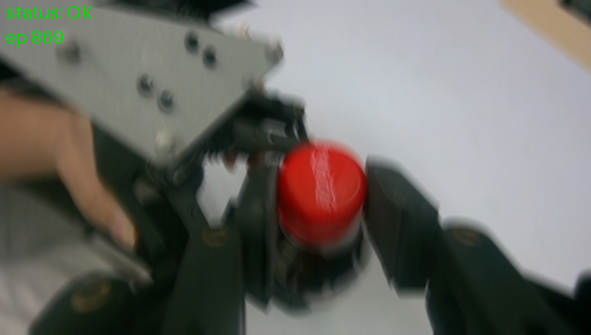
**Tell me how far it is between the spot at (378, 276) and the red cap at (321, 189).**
216 mm.

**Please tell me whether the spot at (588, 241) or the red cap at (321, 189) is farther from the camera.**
The spot at (588, 241).

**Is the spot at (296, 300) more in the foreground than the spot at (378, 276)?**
Yes.

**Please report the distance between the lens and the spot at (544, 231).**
282 mm.

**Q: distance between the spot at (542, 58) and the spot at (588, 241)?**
230 mm.

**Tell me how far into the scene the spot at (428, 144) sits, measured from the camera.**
331 mm.

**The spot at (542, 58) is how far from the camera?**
376 mm.

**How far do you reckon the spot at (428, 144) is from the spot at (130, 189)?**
297 mm.

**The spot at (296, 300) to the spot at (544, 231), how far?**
271 mm.

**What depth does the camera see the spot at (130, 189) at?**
132 mm.

